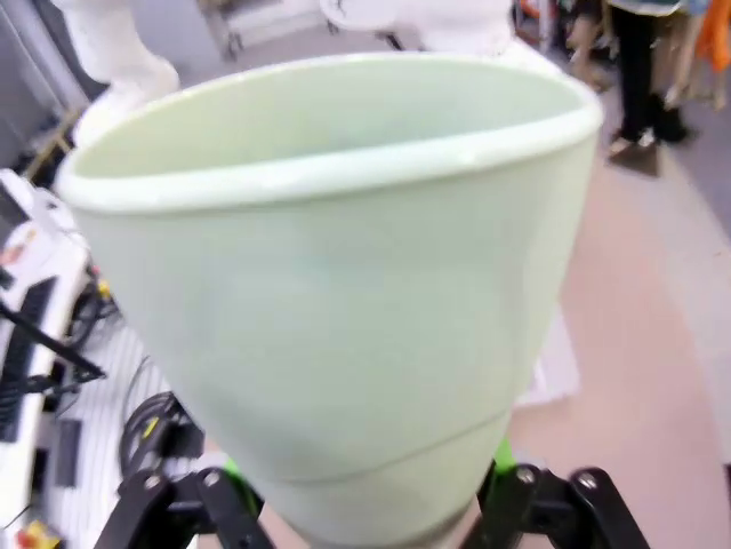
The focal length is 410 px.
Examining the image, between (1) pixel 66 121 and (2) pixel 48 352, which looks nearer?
(2) pixel 48 352

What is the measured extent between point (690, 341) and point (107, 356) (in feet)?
3.280

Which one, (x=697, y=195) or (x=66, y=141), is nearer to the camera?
(x=697, y=195)

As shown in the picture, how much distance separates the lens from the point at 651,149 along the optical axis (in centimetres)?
166.5

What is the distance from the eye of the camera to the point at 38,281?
0.858 metres

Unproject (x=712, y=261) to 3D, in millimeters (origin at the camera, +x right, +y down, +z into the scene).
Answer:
(1420, -121, 1284)

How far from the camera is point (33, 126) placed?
7.203 ft

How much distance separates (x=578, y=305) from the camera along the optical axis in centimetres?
44.3

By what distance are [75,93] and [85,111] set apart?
1218 mm

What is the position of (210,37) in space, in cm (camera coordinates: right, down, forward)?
(-135.9, -218.6, 293.3)

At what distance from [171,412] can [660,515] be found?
685 millimetres

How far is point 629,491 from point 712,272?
1.492 metres

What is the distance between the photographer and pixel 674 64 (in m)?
1.402

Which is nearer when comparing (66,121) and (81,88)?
(66,121)

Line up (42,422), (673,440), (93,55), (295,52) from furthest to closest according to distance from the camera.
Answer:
(295,52), (42,422), (93,55), (673,440)

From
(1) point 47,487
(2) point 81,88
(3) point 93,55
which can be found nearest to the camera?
(3) point 93,55

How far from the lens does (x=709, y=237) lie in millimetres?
1340

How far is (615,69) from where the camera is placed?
2108 mm

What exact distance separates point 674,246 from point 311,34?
3076mm

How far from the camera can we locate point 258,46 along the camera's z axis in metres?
3.135

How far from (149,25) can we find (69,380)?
345.9 centimetres

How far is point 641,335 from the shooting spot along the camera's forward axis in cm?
40.1

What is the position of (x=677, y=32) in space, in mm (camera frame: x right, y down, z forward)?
(1436, -1194, 1243)
